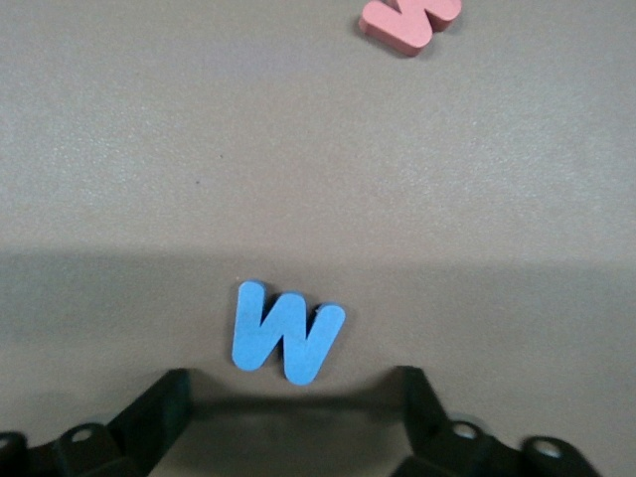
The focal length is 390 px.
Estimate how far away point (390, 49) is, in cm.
13.9
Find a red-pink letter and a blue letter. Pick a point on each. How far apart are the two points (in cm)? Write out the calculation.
Red-pink letter: pixel (404, 24), depth ≈ 13.2 cm
Blue letter: pixel (256, 335), depth ≈ 13.4 cm
Gap in the image plane ≈ 11.9 cm
Depth gap = 13.4 - 13.2 = 0.2 cm
Total distance = √(gap in the image plane² + depth gap²) = √(11.9² + 0.2²) = 11.9 cm
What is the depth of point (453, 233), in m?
0.143
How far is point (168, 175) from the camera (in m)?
0.137
